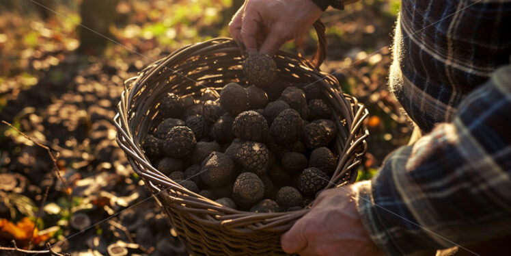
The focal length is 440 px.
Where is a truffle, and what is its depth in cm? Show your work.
Location: (247, 189)
Endpoints: (240, 206), (254, 173)
Span in the image = sqrt((254 - 240)^2 + (206 - 173)^2) = 36 px
Actual span ≈ 4.7 cm
Distance = focal length * actual span / span in the image = 440 * 4.7 / 36 = 57.4 cm
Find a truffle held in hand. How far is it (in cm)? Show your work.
Location: (259, 69)
Endpoints: (247, 57), (272, 81)
Span in the image = sqrt((272 - 247)^2 + (81 - 57)^2) = 35 px
Actual span ≈ 5.5 cm
Distance = focal length * actual span / span in the image = 440 * 5.5 / 35 = 69.1 cm
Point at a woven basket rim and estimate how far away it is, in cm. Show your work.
Location: (208, 204)
Endpoints: (118, 142), (362, 155)
Span in the image = sqrt((362 - 118)^2 + (155 - 142)^2) = 244 px
Actual span ≈ 30.5 cm
Distance = focal length * actual span / span in the image = 440 * 30.5 / 244 = 55.0 cm
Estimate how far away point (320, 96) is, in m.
0.73
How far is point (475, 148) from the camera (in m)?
0.40
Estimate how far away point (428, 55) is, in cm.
54.4
